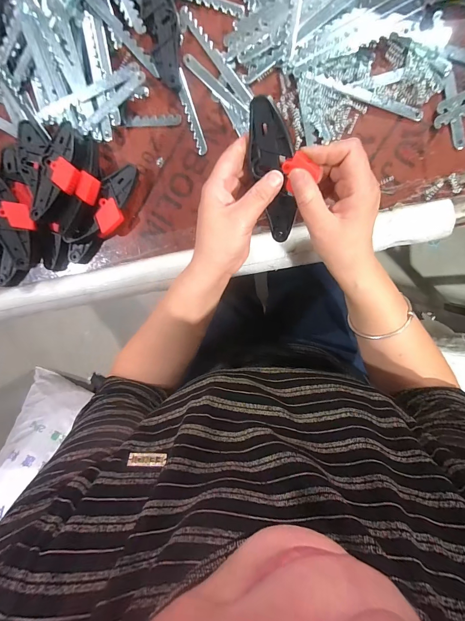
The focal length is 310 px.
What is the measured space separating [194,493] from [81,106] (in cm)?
44.9

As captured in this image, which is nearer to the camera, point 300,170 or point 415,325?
point 300,170

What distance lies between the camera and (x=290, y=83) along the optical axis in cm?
36.8

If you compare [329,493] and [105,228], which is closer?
[329,493]

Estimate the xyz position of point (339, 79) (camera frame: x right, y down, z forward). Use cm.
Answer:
(12.6, -27.0, 35.9)

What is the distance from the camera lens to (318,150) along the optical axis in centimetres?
26.5

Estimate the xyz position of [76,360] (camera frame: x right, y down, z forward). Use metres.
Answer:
(-0.643, 0.208, 1.263)

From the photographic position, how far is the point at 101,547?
0.182 metres

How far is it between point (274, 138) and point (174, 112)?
19.1 cm

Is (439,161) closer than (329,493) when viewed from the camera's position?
No

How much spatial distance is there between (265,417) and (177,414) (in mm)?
77

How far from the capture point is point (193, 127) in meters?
0.387

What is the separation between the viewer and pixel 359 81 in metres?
0.358

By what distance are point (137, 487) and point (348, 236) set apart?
260mm

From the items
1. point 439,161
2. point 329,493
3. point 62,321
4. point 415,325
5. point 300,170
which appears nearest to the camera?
point 329,493

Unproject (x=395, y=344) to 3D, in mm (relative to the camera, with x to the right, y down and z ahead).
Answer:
(175, 37, 328)

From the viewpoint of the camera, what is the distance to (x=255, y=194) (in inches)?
10.98

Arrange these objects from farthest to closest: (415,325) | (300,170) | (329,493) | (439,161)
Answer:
1. (439,161)
2. (415,325)
3. (300,170)
4. (329,493)

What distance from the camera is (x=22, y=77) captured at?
39.2 cm

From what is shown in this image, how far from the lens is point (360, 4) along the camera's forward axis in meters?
0.340

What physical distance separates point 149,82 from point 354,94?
0.252 m

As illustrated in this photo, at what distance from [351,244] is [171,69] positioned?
12.11 inches

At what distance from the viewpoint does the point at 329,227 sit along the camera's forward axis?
0.270 m
